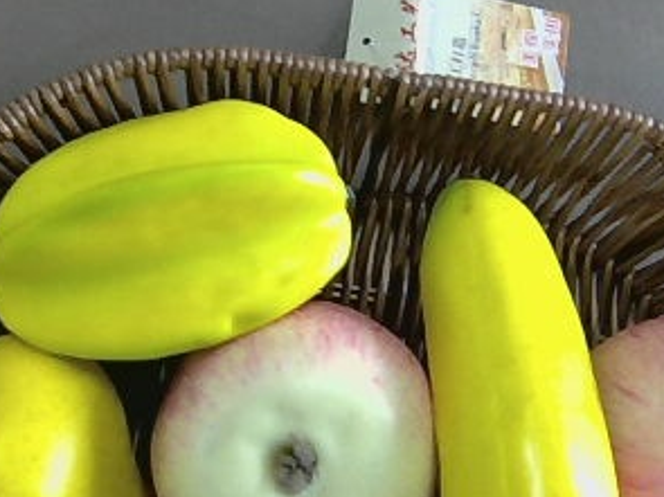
Between the spot at pixel (570,239) and the spot at pixel (613,360), the one more in the foreground is the spot at pixel (613,360).
In the real scene, the spot at pixel (271,304) and the spot at pixel (557,468) are separated by 8 cm, point to point.
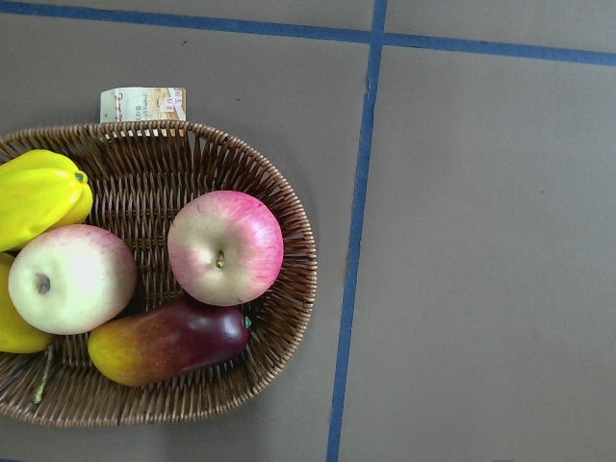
Between the spot at pixel (253,282) and the spot at pixel (208,384), the one more in the foreground is the spot at pixel (253,282).
In the real scene, the spot at pixel (553,330) and the spot at pixel (253,282) are separated by 26 cm, point to point.
